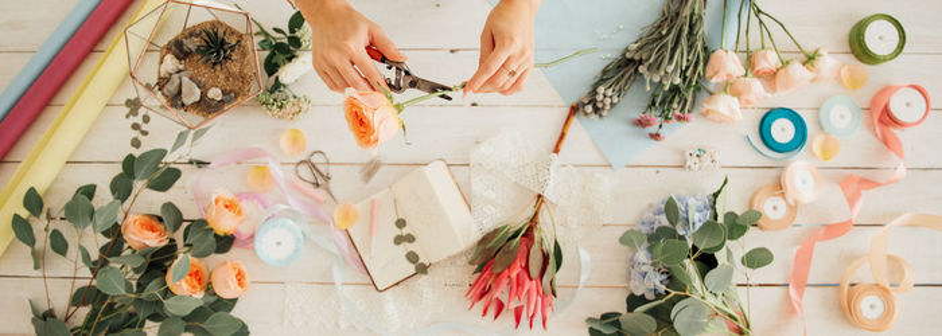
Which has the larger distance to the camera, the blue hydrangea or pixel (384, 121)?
The blue hydrangea.
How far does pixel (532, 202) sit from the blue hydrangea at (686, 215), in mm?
200 mm.
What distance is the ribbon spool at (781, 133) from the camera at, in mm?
863 mm.
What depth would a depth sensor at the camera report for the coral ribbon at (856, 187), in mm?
861 mm.
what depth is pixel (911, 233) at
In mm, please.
870 mm.
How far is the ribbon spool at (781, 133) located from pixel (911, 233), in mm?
229 mm.
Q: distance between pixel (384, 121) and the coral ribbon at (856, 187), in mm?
681 mm.
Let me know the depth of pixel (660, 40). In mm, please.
828 mm.
